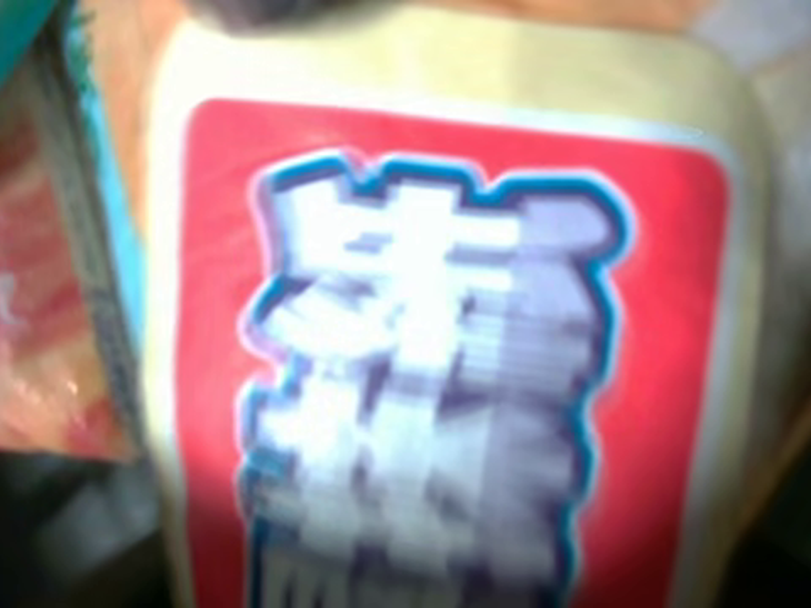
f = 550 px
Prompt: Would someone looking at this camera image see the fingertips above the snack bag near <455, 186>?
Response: No.

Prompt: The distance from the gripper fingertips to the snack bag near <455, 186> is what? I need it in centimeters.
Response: 5.9 cm.

